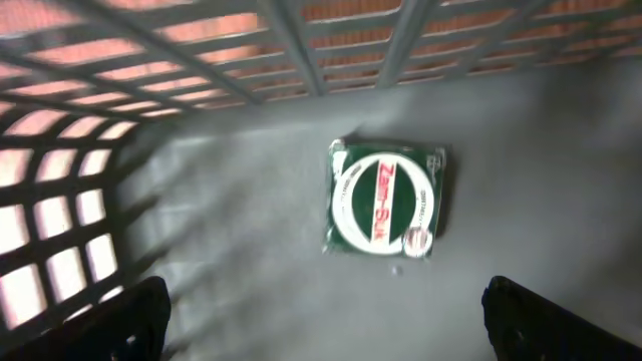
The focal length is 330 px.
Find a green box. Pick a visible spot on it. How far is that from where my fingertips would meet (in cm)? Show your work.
Where the fingertips would meet: pixel (319, 296), depth ≈ 9.5 cm
Green box: pixel (384, 176), depth ≈ 17.6 cm
Forward = object depth - fingertip depth = 17.6 - 9.5 = 8.1 cm
Right of the fingertips ≈ 3.4 cm
Down from the fingertips ≈ -3.6 cm
Distance = sqrt(forward^2 + right^2 + down^2) = sqrt(8.1^2 + 3.4^2 + (-3.6)^2) = 9.5 cm
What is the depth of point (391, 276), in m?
0.21
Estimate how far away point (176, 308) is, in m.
0.23
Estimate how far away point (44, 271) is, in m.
0.17
